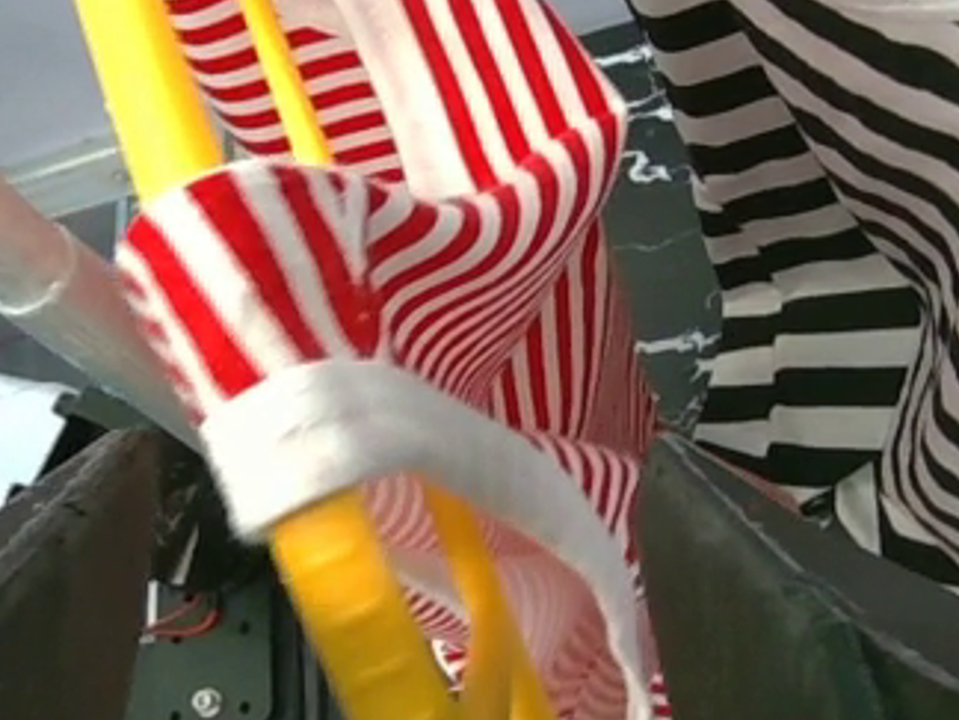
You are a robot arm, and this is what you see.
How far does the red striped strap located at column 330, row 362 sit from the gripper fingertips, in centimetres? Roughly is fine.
3
